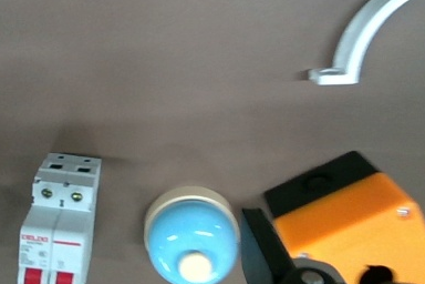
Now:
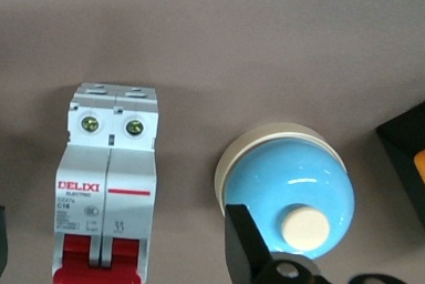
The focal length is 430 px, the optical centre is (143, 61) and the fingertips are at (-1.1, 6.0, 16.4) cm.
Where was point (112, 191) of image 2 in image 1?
[56, 242]
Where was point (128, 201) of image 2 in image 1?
[67, 249]
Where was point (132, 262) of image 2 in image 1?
out of view
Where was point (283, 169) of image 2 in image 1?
[186, 223]
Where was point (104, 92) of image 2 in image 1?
[61, 165]
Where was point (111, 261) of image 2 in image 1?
out of view
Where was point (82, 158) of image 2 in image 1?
[40, 215]
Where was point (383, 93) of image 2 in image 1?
[267, 168]
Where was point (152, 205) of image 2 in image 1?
[82, 250]
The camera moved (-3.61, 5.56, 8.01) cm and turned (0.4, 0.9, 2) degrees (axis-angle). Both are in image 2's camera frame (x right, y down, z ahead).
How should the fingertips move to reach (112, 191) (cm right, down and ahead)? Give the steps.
In image 1: (56, 242)
Lens distortion: small
Without the rotation = (56, 242) rotated by (-0.4, -0.9, -2) degrees = (55, 249)
Shift in y = 249 - 191 = 58 px
Pixels from centre = 249 - 61 = 188 px
Depth = (focal length * move down - pixels from centre * move ahead) / shift = (430 * 5.56 - 188 * 8.01) / 58 = (2390.8 - 1505.88) / 58 = 884.92 / 58 = 15.3 cm
Right of the camera = (x - centre x) * depth / focal length = (112 - 143) * 15.3 / 430 = -1.1 cm
Down from the camera = (y - centre y) * depth / focal length = (191 - 61) * 15.3 / 430 = 4.6 cm
From the fingertips = (right, down, depth) - fingertips = (-1.1, 4.6, 15.3) - (-1.1, 6.0, 16.4) = (0.0, -1.4, -1.1) cm
Between the fingers? maybe
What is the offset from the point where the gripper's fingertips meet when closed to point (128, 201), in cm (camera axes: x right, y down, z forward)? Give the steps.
In image 1: (67, 249)
Lens distortion: small
Without the rotation = (67, 249) rotated by (-0.4, -0.9, -2) degrees = (66, 256)
Shift in x = 66 - 128 = -62 px
Pixels from centre = 66 - 143 = -77 px
Depth = (focal length * move right - pixels from centre * move ahead) / shift = (430 * (-3.61) - (-77) * 8.01) / (-62) = (-1552.3 - (-616.77)) / (-62) = -935.53 / (-62) = 15.1 cm
Right of the camera = (x - centre x) * depth / focal length = (128 - 143) * 15.1 / 430 = -0.5 cm
Down from the camera = (y - centre y) * depth / focal length = (201 - 61) * 15.1 / 430 = 4.9 cm
From the fingertips = (right, down, depth) - fingertips = (-0.5, 4.9, 15.1) - (-1.1, 6.0, 16.4) = (0.6, -1.1, -1.3) cm
Between the fingers? maybe
